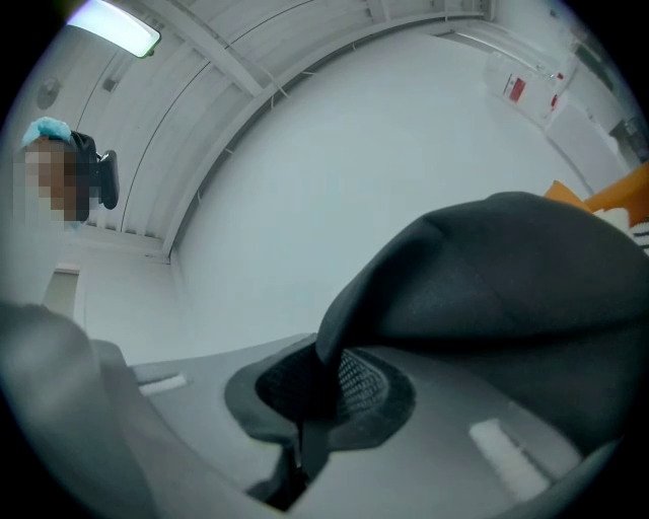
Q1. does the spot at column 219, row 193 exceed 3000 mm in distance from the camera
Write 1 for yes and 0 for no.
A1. 0

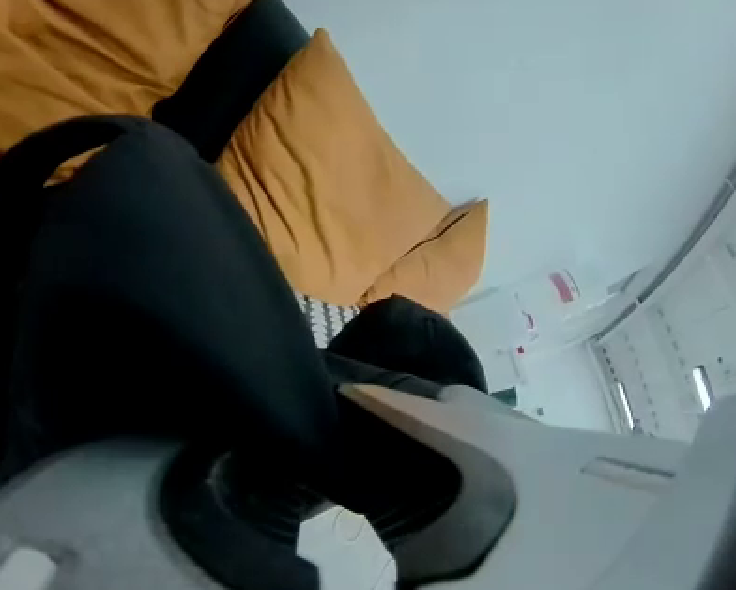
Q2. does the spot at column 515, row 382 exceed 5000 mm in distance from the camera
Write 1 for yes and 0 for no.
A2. 0

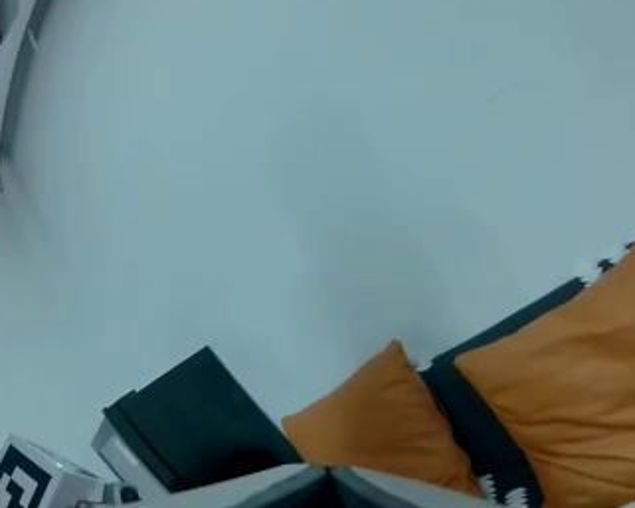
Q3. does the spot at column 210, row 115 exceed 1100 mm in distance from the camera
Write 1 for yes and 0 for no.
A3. 0

